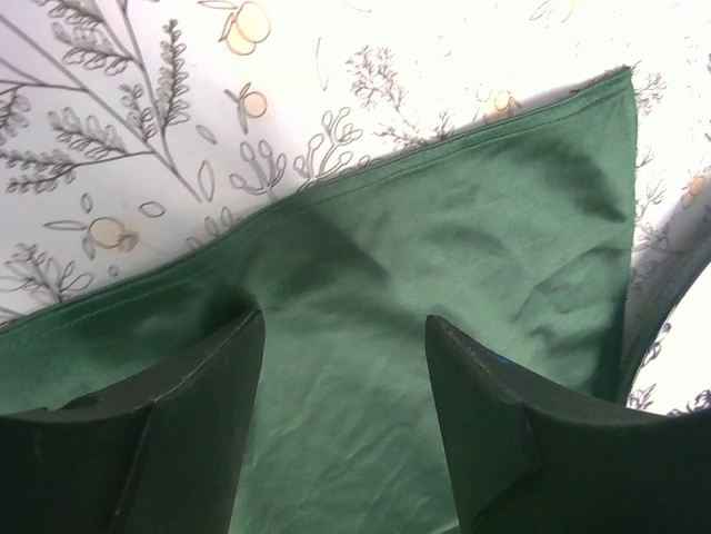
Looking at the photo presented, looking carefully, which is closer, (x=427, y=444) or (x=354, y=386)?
(x=354, y=386)

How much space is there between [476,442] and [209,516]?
0.202 feet

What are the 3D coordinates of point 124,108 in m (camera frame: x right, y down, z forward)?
(-0.057, -0.042, 0.111)

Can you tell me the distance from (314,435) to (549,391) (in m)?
0.123

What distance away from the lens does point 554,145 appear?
0.568ft

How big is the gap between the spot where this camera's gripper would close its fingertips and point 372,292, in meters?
0.021

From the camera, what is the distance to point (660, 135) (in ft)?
0.643

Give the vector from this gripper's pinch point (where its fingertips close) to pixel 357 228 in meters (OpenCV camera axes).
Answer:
(0.005, -0.033, 0.003)

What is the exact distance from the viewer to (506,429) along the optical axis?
0.252 feet

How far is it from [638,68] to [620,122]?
2.1 centimetres

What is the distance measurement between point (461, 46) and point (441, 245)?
7.0cm

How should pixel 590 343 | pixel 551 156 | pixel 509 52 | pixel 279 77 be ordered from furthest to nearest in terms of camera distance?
pixel 590 343, pixel 551 156, pixel 509 52, pixel 279 77

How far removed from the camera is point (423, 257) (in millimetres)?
169

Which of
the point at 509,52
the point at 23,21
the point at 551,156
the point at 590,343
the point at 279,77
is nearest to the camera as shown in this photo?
the point at 23,21

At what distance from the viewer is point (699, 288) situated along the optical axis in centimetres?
25.0

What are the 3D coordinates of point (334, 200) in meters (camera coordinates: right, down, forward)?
(-0.004, -0.023, 0.145)

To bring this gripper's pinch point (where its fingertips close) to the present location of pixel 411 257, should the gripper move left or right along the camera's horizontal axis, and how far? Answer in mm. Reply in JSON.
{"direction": "right", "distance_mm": 26}

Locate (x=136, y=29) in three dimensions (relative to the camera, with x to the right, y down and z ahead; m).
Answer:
(-0.051, -0.059, 0.105)

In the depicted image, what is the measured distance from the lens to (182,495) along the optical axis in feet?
0.266

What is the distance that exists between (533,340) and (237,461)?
0.160 meters

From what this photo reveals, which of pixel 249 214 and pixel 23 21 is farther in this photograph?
pixel 249 214

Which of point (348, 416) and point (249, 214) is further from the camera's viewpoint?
point (348, 416)

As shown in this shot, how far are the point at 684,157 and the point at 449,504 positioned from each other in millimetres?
219

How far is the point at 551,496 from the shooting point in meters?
0.062

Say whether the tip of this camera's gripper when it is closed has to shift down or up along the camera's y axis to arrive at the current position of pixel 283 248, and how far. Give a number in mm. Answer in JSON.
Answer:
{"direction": "up", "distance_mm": 25}

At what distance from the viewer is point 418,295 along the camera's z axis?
0.578 feet

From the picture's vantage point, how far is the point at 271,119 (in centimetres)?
12.7
